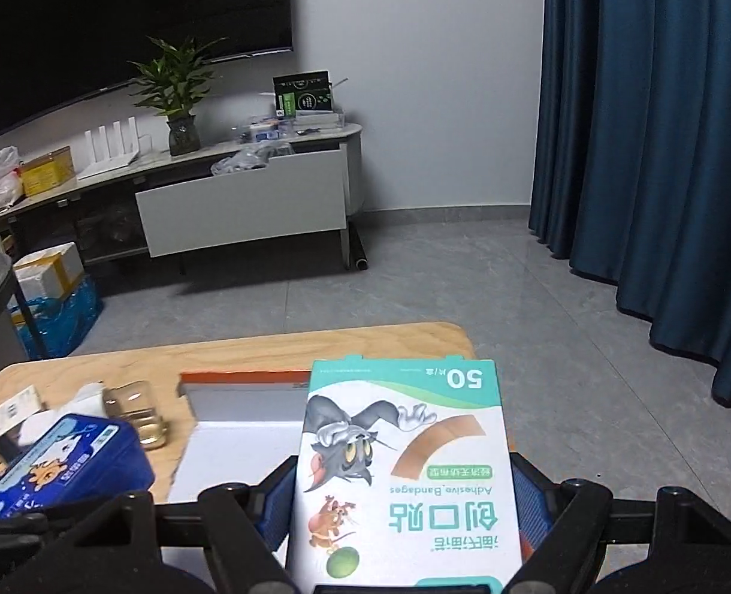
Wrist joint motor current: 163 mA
Tell me how far into the scene the point at (701, 88) sits, measured from the camera. Report lengths in millimeters. Leave out the unit. 753
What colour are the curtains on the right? Dark blue
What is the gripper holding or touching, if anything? The gripper is holding a box of adhesive bandages with a cartoon cat and mouse on it.
Work out whether the point at (135, 337) or the white box at (238, 446) is the more distant one. point at (135, 337)
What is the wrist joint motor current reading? The wrist joint motor current is 163 mA.
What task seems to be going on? Packing or unpacking a box
Range to the point at (37, 222)? Report lengths in millimeters. Leave out the unit. 1240
Straight-line distance, the white box at (238, 446) to the point at (231, 93)? Report lengths in millimeters. Leave out the unit. 1505
